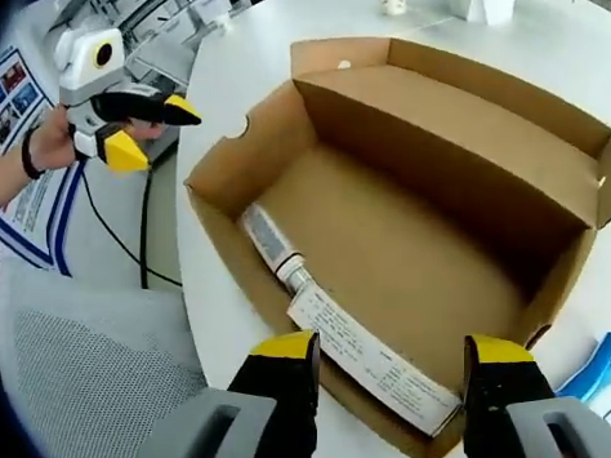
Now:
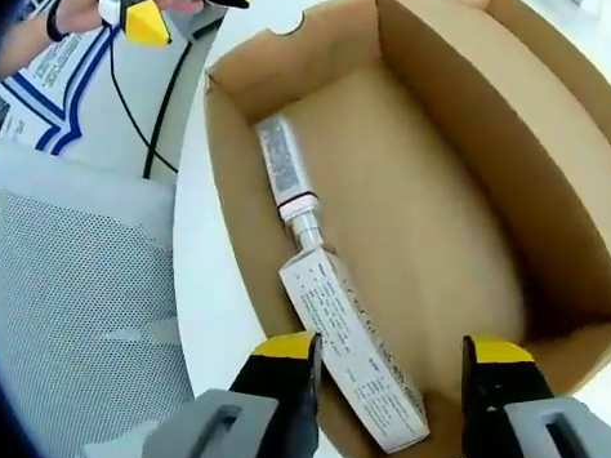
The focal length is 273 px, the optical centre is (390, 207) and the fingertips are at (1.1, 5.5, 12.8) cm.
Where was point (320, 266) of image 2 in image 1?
[316, 295]
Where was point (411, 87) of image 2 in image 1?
[352, 150]
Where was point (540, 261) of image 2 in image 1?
[498, 231]
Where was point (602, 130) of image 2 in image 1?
[519, 114]
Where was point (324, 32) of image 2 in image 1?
[268, 128]
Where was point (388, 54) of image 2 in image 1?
[323, 131]
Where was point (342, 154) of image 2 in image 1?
[314, 219]
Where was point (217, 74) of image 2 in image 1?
[194, 182]
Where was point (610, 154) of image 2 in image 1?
[533, 127]
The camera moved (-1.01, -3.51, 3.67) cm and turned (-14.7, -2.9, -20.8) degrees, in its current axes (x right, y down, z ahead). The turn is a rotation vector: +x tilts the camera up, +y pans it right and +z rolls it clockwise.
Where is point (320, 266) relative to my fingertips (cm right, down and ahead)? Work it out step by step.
In image 1: (316, 295)
Lens distortion: small
Corrected for the turn = (316, 295) rotated by (14.7, 2.9, 20.8) degrees = (320, 195)
Disparity in y = 195 - 266 = -71 px
Pixels from centre = 195 - 207 = -12 px
Depth = (focal length · move down - pixels from centre · move ahead) / disparity = (273 · (-3.51) - (-12) · 3.67) / (-71) = (-958.23 - (-44.04)) / (-71) = -914.19 / (-71) = 12.9 cm
Right of the camera ≈ -3.5 cm
Down from the camera ≈ 2.9 cm
From the fingertips = (right, down, depth) - fingertips = (-3.5, 2.9, 12.9) - (1.1, 5.5, 12.8) = (-4.6, -2.6, 0.1) cm
Between the fingers? no
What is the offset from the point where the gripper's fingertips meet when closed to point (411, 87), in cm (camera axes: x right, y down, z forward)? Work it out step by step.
In image 1: (352, 150)
Lens distortion: too large to triangulate
Depth by eye ≈ 22.6 cm
Right of the camera ≈ 1.9 cm
Down from the camera ≈ -10.8 cm
From the fingertips = (right, down, depth) - fingertips = (1.9, -10.8, 22.6) - (1.1, 5.5, 12.8) = (0.8, -16.3, 9.8) cm
Between the fingers? no
